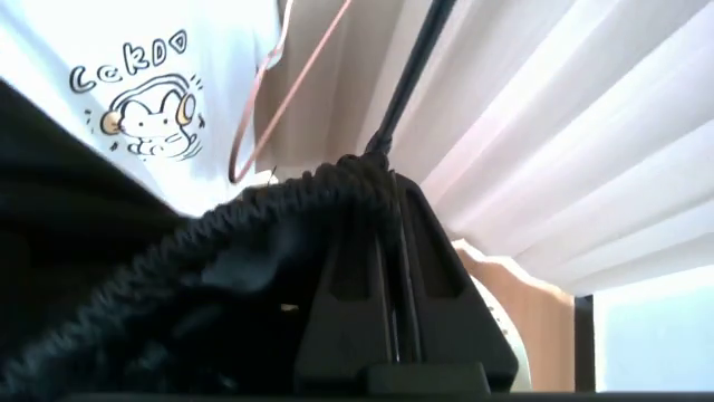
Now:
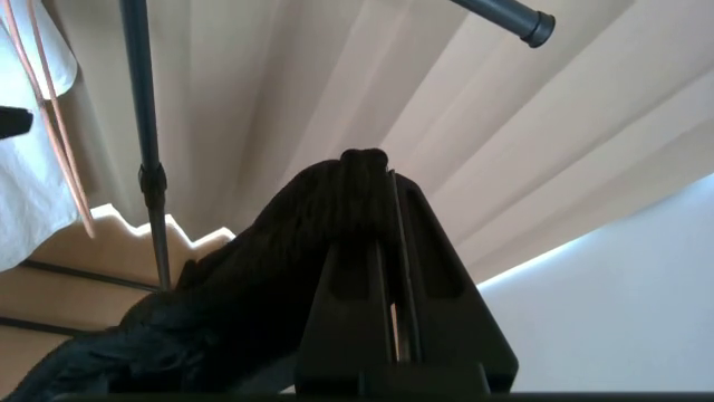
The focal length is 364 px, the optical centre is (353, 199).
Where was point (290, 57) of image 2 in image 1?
[489, 31]
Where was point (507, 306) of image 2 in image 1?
[677, 313]
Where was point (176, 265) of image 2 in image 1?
hidden
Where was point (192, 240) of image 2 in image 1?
hidden
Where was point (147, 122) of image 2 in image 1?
[405, 94]
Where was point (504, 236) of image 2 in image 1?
[687, 233]
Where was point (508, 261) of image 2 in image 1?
[683, 263]
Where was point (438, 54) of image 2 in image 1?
[676, 21]
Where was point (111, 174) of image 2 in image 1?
[281, 146]
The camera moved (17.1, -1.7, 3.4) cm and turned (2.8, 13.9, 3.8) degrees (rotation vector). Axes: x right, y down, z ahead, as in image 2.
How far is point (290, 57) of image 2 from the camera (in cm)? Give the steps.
Match in image 1: (489, 31)
Lens distortion: small
Corrected for the turn = (489, 31) rotated by (-2.8, -13.9, -3.8) degrees = (384, 55)
Parallax in x = 384 - 290 = 94 px
Pixels from centre = 384 - 353 = 31 px
Depth = (focal length * move right - pixels from centre * move ahead) / parallax = (364 * 17.1 - 31 * 3.4) / 94 = (6224.4 - 105.4) / 94 = 6119 / 94 = 65.1 cm
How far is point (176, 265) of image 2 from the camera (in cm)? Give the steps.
Match in image 1: hidden, so can't triangulate
Depth: about 119.4 cm
